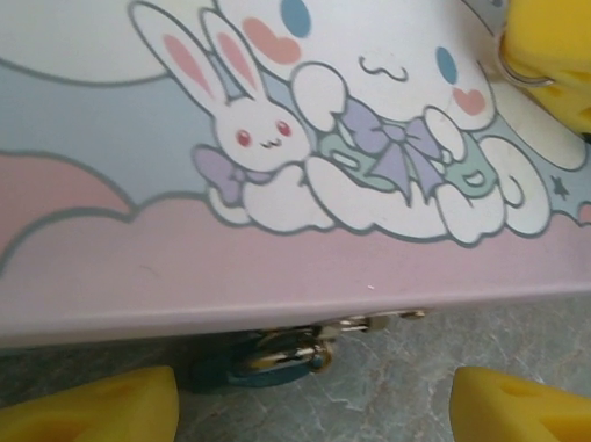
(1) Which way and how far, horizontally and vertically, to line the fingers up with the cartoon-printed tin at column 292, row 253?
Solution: Shift 0.003 m to the left and 0.043 m up.
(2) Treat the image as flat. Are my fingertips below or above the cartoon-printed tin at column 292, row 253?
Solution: In the image, the fingertips are below the cartoon-printed tin at column 292, row 253.
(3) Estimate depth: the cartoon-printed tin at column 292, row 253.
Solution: It's roughly 0.057 m from the lens.
